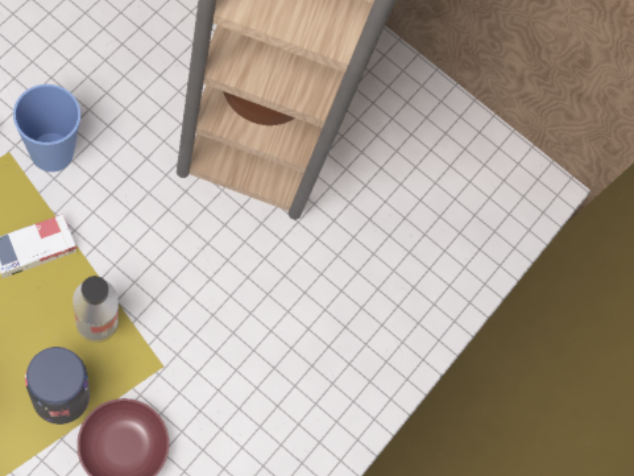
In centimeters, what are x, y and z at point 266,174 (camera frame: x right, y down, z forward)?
(-6.4, -8.1, 147.6)

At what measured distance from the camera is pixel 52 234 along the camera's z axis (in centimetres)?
139.6

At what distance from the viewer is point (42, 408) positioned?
125.7 centimetres

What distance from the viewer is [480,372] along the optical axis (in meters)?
2.250

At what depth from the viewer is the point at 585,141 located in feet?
4.884

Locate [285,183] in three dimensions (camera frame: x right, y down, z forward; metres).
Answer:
(-0.041, -0.069, 1.476)

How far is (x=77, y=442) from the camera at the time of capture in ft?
4.324

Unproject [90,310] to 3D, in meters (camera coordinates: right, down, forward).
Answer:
(-0.254, 0.081, 1.274)

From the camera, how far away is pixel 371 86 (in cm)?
156.1

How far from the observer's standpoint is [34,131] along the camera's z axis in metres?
1.434

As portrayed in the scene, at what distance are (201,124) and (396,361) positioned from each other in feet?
1.262

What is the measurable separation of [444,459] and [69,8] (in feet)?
3.723

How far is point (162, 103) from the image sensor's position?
1503 mm

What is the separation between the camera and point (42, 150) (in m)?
1.360
